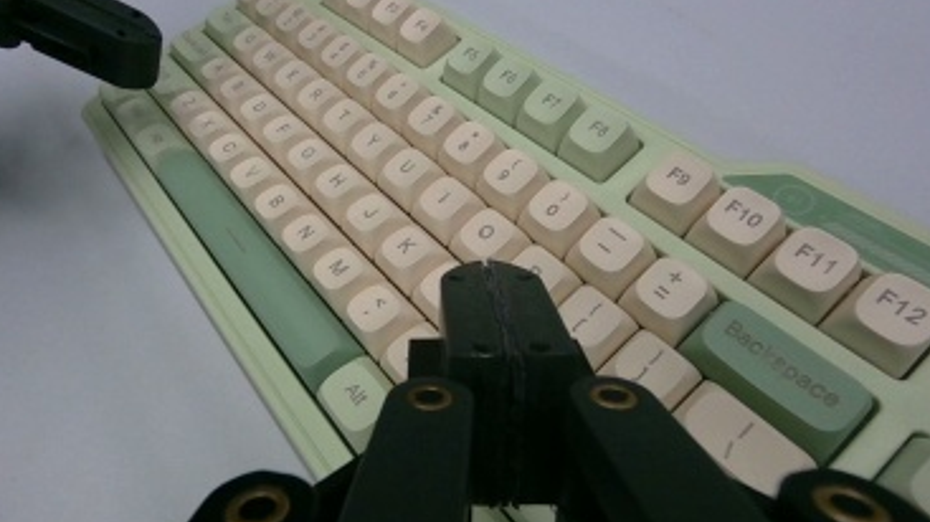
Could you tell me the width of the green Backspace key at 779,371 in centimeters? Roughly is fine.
2 cm
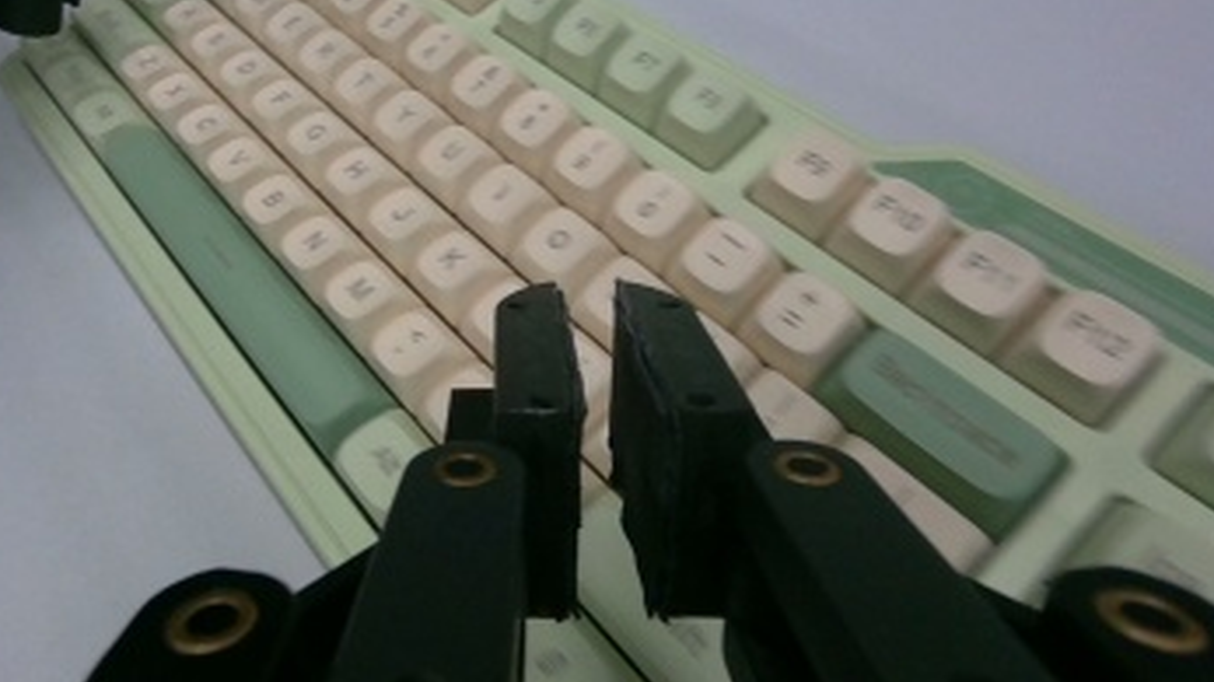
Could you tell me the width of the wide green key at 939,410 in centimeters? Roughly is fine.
2 cm
